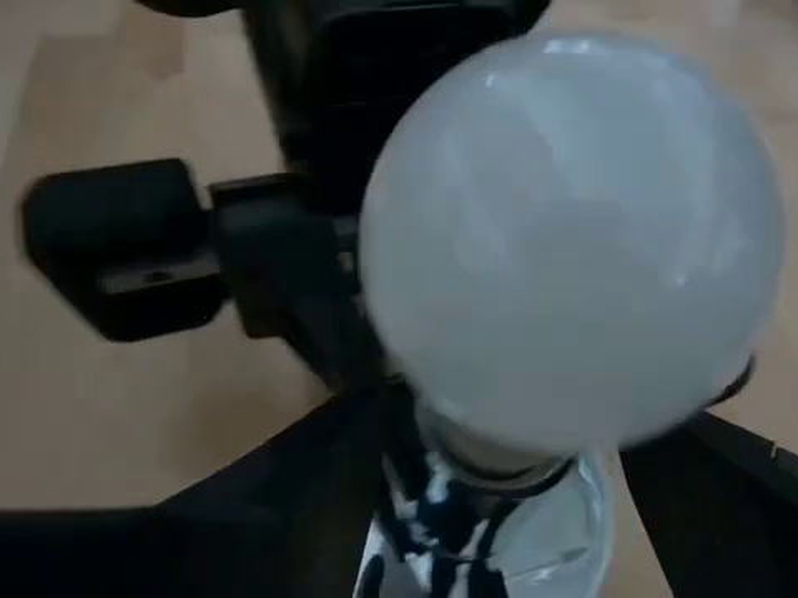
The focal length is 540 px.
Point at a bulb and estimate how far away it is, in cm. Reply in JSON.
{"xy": [572, 225], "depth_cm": 6.0}
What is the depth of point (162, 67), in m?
0.326
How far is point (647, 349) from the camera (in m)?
0.061
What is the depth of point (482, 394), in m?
0.066
